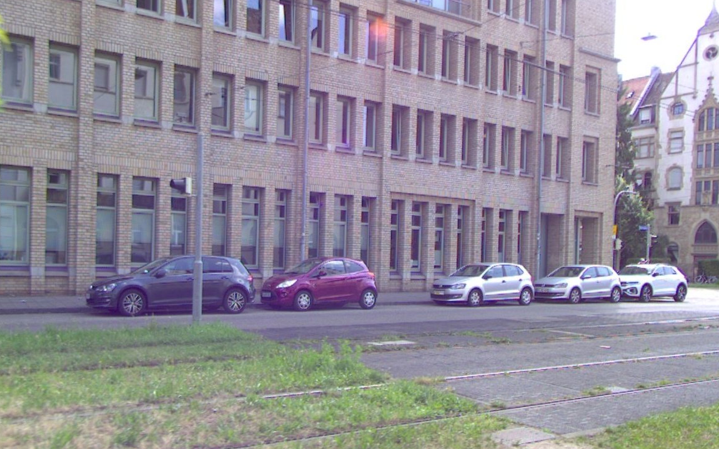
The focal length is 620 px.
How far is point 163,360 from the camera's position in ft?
24.1

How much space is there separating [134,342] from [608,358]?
7082 millimetres

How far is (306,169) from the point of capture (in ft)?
73.0

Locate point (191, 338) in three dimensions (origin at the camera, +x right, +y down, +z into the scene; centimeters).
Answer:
(-259, 169, 918)

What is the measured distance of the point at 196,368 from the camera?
282 inches

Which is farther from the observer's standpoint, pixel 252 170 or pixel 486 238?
pixel 486 238

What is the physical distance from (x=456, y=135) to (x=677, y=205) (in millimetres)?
47769

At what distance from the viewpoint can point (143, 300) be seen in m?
14.0

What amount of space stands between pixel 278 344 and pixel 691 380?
5.42 m

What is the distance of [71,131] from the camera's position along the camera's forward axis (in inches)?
685

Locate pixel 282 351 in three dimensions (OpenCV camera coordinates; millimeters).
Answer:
(-1051, 1638, 8130)

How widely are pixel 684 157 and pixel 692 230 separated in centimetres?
721

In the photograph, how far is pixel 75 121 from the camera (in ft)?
56.8

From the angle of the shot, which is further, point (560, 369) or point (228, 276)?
point (228, 276)

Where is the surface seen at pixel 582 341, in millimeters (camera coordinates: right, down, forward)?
(3869, 1996, 11182)

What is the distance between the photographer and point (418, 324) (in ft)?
42.5

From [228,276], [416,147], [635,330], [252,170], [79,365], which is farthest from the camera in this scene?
[416,147]

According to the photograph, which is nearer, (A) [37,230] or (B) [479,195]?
(A) [37,230]

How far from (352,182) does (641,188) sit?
5372 centimetres

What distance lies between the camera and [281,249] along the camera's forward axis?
72.0ft

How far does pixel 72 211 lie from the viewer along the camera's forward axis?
17355 millimetres

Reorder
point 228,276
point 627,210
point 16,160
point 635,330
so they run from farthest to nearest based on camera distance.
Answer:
point 627,210 > point 16,160 > point 228,276 > point 635,330

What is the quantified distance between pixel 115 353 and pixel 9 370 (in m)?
1.59
